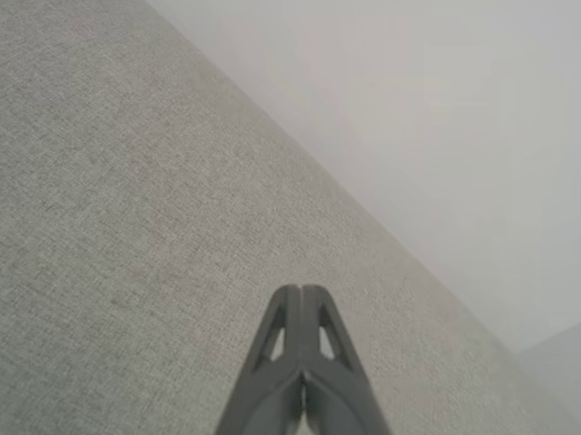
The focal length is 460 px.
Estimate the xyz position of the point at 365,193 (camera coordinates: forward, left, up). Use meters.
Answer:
(0.723, -0.117, 0.037)

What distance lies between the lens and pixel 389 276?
39.9 centimetres

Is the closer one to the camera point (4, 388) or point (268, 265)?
point (4, 388)

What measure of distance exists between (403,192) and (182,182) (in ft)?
1.631

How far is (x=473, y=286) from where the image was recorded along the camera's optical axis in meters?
0.781

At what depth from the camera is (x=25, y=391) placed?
15.7 centimetres

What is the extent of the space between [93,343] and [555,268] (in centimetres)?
76.6

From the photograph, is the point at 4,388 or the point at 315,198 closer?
the point at 4,388

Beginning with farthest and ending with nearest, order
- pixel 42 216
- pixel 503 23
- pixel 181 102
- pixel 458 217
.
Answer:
pixel 458 217 → pixel 503 23 → pixel 181 102 → pixel 42 216

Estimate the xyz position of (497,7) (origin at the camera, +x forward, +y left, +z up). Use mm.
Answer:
(572, -253, 258)

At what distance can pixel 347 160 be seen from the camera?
700 millimetres

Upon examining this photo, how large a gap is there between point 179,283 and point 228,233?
0.056 m

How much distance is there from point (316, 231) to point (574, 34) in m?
0.466

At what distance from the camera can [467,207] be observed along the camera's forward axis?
0.710 m

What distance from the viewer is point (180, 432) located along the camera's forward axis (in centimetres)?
18.3

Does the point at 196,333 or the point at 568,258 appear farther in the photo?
the point at 568,258

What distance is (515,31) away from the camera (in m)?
0.582

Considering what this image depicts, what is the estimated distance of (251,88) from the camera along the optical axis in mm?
667

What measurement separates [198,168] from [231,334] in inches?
4.54

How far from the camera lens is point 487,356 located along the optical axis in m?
0.449

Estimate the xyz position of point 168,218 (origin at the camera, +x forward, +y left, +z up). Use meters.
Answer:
(0.250, 0.065, -0.001)

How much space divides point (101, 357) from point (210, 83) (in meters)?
0.282

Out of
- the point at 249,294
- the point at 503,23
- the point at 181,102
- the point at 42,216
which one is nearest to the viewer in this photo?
the point at 42,216
